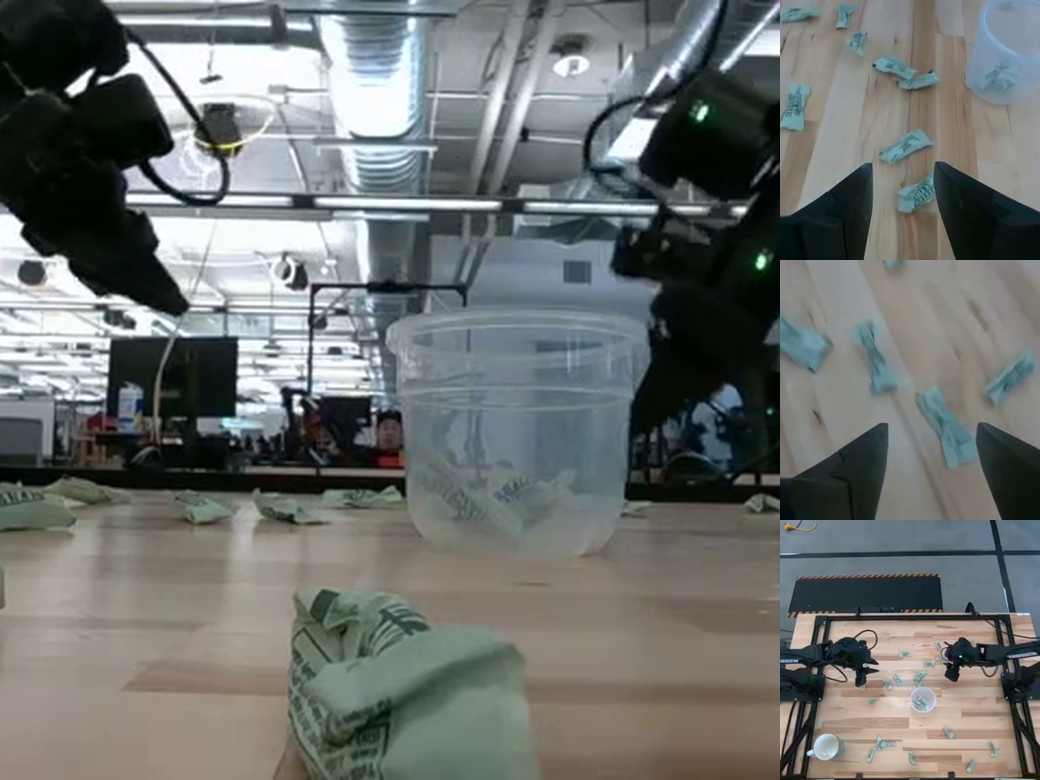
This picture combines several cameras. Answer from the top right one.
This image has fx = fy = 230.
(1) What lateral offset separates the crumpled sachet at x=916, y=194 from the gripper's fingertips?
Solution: Right: 1.9 centimeters.
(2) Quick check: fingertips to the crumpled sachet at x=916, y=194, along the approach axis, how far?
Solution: 8.9 centimeters.
